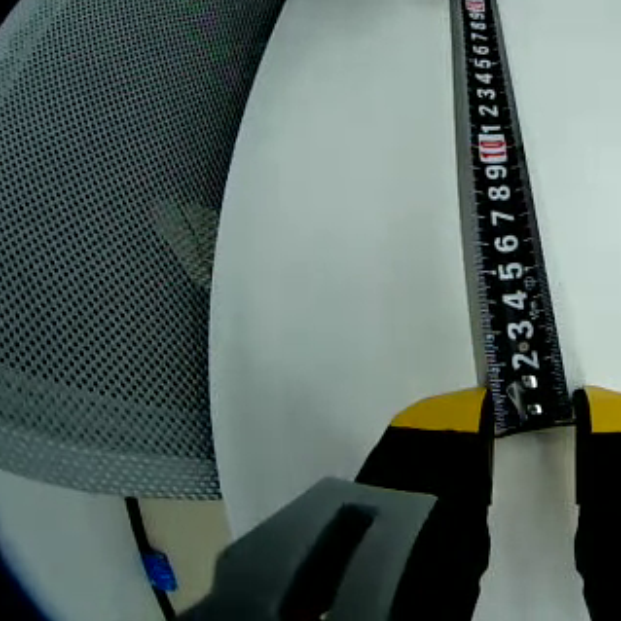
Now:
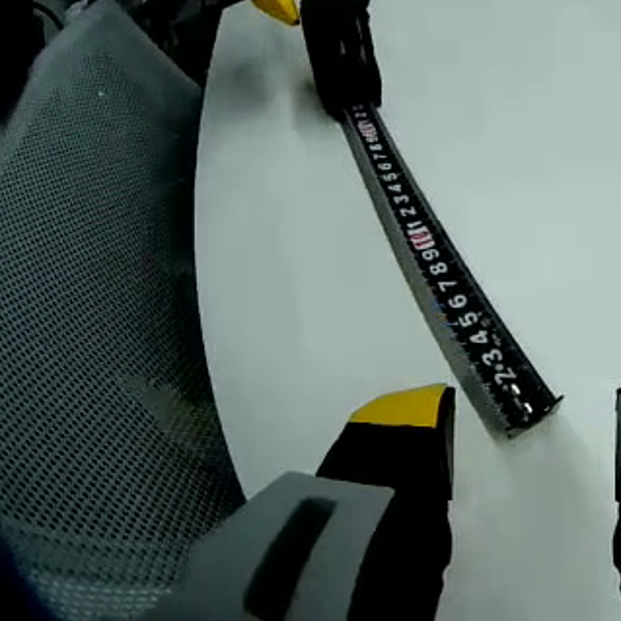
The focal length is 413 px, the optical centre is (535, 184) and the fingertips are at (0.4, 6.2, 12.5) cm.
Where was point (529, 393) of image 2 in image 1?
[544, 392]
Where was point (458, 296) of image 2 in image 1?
[509, 237]
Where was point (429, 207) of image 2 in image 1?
[515, 112]
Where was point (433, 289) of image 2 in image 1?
[481, 218]
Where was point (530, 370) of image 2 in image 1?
[556, 363]
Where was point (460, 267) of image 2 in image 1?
[525, 200]
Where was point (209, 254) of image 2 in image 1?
[261, 117]
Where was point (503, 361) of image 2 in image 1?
[531, 339]
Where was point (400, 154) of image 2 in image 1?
[503, 41]
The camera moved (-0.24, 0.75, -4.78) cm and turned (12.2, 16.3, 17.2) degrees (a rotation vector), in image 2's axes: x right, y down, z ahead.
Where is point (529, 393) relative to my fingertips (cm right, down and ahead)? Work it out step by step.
Same point in image 1: (544, 392)
Lens distortion: large, but it mostly cancels out here
With the camera's turn undone = (544, 392) rotated by (-12.2, -16.3, -17.2) degrees = (505, 525)
Parallax in y = 525 - 393 = 132 px
Pixels from centre = 525 - 184 = 341 px
Depth = (focal length * move down - pixels from centre * move ahead) / parallax = (413 * 0.75 - 341 * (-4.78)) / 132 = (309.75 - (-1629.98)) / 132 = 1939.73 / 132 = 14.7 cm
Right of the camera ~ -0.2 cm
Down from the camera ~ 8.2 cm
Offset = (right, down, depth) - fingertips = (-0.2, 8.2, 14.7) - (0.4, 6.2, 12.5) = (-0.6, 2.0, 2.2) cm
Is that point where the fingertips would close? no
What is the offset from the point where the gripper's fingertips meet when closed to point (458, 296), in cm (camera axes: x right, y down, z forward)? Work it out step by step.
Same point in image 1: (509, 237)
Lens distortion: small
With the camera's turn undone = (509, 237) rotated by (-12.2, -16.3, -17.2) degrees = (416, 360)
Parallax in y = 360 - 296 = 64 px
Pixels from centre = 360 - 184 = 176 px
Depth = (focal length * move down - pixels from centre * move ahead) / parallax = (413 * 0.75 - 176 * (-4.78)) / 64 = (309.75 - (-841.28)) / 64 = 1151.03 / 64 = 18.0 cm
Right of the camera ~ -3.5 cm
Down from the camera ~ 5.1 cm
Offset = (right, down, depth) - fingertips = (-3.5, 5.1, 18.0) - (0.4, 6.2, 12.5) = (-3.9, -1.1, 5.5) cm
Is that point where the fingertips would close? no
